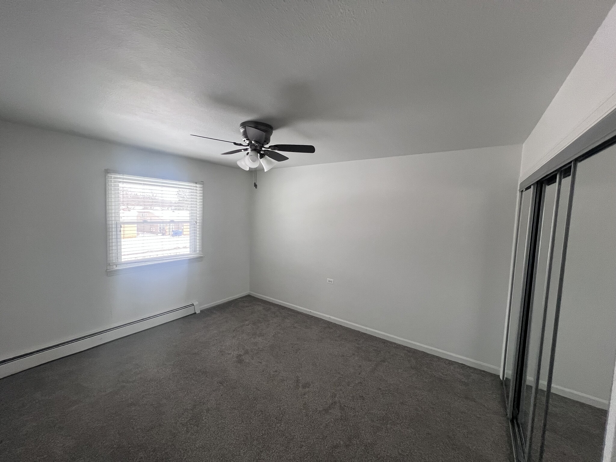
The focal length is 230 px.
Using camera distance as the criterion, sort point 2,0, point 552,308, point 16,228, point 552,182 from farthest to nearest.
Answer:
1. point 16,228
2. point 552,182
3. point 552,308
4. point 2,0

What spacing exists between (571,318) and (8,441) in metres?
3.49

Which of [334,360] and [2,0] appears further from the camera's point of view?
[334,360]

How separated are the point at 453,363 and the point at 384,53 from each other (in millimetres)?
3139

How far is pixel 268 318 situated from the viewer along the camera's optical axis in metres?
3.70

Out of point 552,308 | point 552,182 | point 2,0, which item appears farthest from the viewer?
point 552,182

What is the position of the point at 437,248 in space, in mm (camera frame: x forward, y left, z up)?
(2771, -1567, -209)

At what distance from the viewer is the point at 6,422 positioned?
68.2 inches

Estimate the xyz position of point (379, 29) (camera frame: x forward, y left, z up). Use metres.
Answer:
(0.97, -0.30, 0.85)

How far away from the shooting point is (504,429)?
71.6 inches

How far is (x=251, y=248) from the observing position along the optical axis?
4648 millimetres

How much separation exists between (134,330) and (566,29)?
14.9 ft

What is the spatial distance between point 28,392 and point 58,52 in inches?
109

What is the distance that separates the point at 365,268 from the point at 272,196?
2.14 meters

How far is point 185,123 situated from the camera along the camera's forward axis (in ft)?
6.95

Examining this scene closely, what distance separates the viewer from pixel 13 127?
7.29 feet

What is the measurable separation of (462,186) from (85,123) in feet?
12.9

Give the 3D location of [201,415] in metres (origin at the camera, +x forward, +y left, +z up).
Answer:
(1.87, 0.87, -1.51)

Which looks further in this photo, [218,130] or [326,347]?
[326,347]

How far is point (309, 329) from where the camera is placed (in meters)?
3.37

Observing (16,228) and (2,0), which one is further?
(16,228)

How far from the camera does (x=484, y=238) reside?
2496mm

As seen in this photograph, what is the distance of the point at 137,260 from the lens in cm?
313
